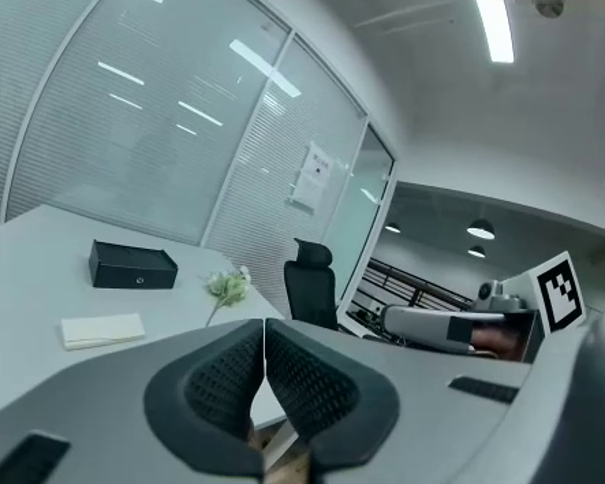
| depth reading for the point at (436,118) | 8.9 ft. |
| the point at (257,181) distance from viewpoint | 4.5 ft. |
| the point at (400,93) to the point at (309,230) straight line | 8.4 ft. |
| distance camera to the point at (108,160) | 2.3 ft. |
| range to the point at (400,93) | 8.3 ft. |
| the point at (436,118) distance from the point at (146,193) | 12.6 ft. |
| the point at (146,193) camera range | 3.0 ft. |
